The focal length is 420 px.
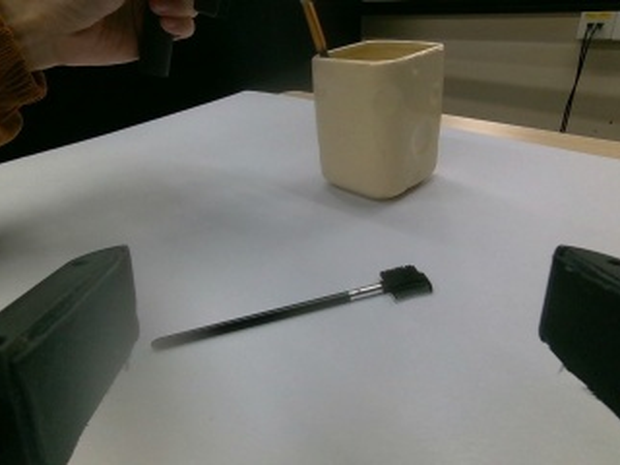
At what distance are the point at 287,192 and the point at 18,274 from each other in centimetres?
22.0

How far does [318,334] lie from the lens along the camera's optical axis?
0.229 meters

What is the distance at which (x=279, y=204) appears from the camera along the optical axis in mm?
361

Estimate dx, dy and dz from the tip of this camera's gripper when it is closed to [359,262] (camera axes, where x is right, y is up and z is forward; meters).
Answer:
(0.027, -0.014, 0.169)

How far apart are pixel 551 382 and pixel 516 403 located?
2.2 centimetres

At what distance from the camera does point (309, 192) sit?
0.375m

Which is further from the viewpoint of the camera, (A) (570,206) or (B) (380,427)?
(A) (570,206)

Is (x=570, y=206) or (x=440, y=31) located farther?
(x=440, y=31)

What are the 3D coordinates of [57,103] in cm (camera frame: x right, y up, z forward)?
(-51.4, 26.2, 83.6)

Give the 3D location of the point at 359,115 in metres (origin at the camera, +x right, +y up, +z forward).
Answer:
(0.036, 0.087, 0.313)

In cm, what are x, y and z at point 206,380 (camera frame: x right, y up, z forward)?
(-5.2, -7.4, 21.0)

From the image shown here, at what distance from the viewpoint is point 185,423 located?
19.0 centimetres

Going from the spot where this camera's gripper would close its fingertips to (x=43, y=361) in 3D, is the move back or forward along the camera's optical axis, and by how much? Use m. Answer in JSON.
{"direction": "back", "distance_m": 0.054}

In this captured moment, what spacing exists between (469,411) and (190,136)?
1.550 feet

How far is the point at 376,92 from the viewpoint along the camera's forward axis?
0.971 feet

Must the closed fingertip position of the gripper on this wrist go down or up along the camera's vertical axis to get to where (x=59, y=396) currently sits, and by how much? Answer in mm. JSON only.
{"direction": "down", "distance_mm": 18}

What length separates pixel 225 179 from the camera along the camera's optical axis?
419 millimetres

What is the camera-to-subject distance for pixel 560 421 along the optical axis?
0.176 meters

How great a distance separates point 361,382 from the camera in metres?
0.200

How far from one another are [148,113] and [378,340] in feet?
2.978

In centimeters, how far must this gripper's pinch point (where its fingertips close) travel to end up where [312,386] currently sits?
11.2

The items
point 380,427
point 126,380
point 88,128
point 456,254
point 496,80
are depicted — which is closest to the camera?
point 380,427

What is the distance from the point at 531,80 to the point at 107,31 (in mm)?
1406

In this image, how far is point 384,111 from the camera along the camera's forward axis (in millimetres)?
303

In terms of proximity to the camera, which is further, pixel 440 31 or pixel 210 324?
pixel 440 31

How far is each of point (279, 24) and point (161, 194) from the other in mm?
896

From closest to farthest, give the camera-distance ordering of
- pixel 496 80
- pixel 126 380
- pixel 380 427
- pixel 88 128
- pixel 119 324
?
1. pixel 119 324
2. pixel 380 427
3. pixel 126 380
4. pixel 88 128
5. pixel 496 80
